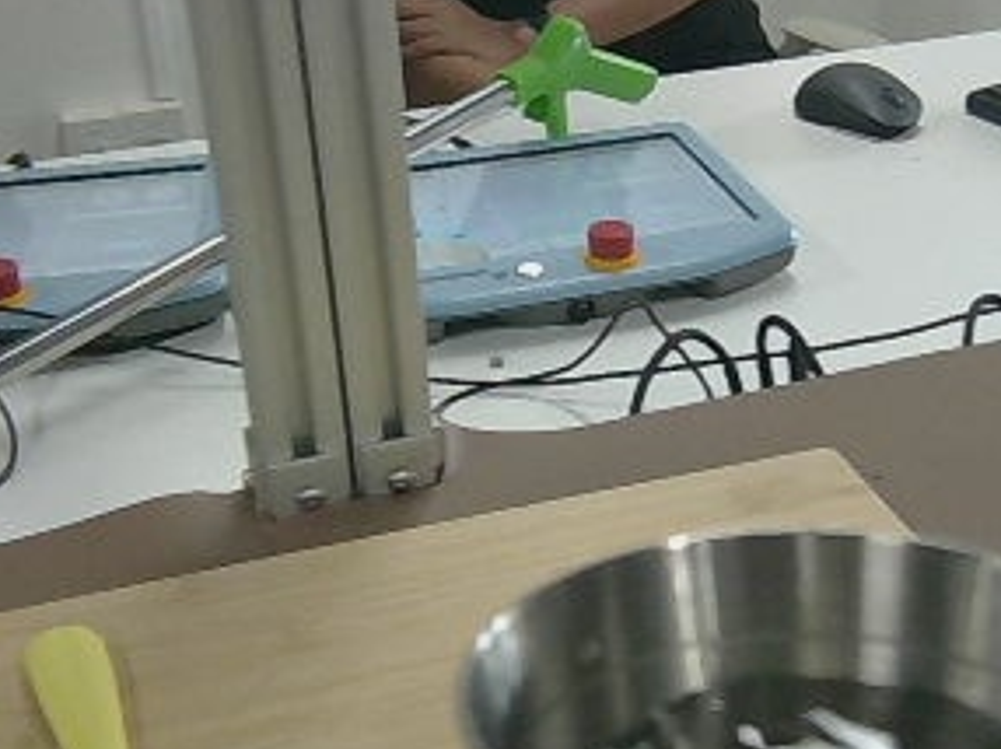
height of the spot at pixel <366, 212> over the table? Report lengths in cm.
11.5 cm.
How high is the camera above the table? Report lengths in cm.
32.7 cm.
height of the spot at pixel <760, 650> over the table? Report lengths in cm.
23.3 cm.
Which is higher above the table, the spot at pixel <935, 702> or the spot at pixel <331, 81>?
The spot at pixel <935, 702>.
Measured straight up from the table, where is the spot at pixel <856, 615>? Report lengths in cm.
23.5 cm.
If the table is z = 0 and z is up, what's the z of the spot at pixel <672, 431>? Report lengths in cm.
0.0 cm.
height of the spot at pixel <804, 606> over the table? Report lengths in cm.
23.6 cm.
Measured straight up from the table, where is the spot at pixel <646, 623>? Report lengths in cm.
23.8 cm.
